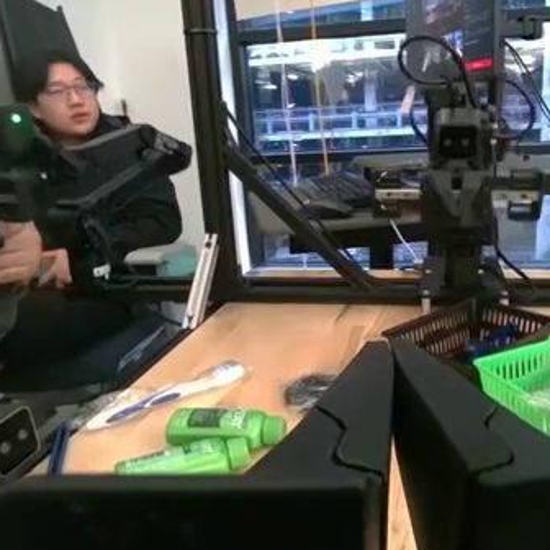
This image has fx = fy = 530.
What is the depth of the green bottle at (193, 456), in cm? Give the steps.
Actual size ≈ 9.4 cm
Edges: (124, 460), (249, 454)
Apparent size = √((249 - 124)² + (460 - 454)²) = 125 px
Depth = focal length × actual size / apparent size = 530 × 9.4 / 125 = 39.9 cm
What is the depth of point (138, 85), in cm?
313.8
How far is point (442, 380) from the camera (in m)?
0.08
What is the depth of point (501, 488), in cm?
5.2
